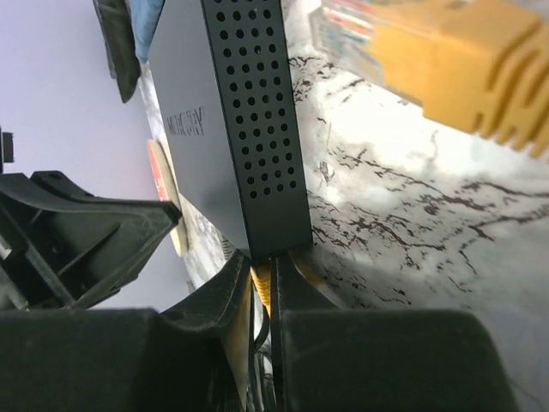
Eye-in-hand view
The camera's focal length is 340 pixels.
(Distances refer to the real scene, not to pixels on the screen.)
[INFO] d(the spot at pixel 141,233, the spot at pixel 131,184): 20.2 inches
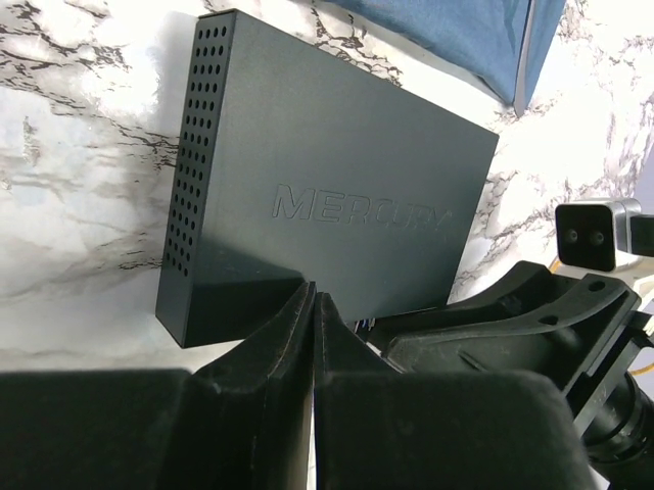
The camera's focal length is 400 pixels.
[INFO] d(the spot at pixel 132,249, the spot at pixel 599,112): 16.6 inches
